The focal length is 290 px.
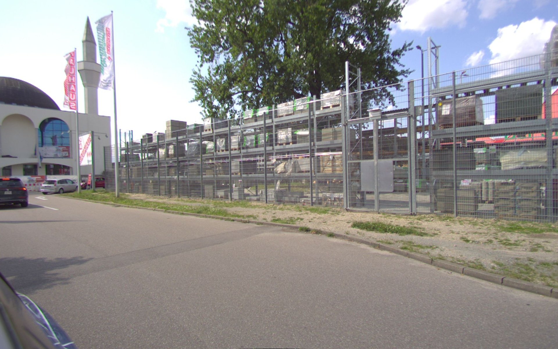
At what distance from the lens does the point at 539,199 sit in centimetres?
746

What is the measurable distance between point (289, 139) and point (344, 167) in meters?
3.34

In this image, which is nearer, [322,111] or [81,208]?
[322,111]

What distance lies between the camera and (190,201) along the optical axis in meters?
15.5

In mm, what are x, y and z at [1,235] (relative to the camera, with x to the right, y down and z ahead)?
(-7068, 1565, 7500)

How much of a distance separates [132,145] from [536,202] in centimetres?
2341

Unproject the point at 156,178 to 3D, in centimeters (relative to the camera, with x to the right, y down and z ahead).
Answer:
(-813, 30, 1992)

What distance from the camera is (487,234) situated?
6209 millimetres

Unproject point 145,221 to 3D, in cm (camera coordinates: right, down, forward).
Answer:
(-441, 157, 987)

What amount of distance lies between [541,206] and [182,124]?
19.0 m

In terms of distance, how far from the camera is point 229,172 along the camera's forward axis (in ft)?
50.4

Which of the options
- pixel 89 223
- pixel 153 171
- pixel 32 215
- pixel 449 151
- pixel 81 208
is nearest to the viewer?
pixel 449 151

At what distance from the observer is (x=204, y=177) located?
54.3 feet

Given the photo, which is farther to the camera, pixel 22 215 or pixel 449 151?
pixel 22 215

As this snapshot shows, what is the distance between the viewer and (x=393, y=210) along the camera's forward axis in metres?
9.42

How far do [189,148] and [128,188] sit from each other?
29.9 ft

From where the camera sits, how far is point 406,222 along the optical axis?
7.76m

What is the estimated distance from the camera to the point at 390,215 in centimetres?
909

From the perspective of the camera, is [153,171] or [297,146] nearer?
[297,146]

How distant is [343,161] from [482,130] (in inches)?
165

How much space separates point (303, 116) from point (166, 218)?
680cm

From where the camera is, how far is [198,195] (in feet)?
57.9

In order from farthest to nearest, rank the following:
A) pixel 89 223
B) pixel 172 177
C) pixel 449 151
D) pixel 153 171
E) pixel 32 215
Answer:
pixel 153 171
pixel 172 177
pixel 32 215
pixel 89 223
pixel 449 151
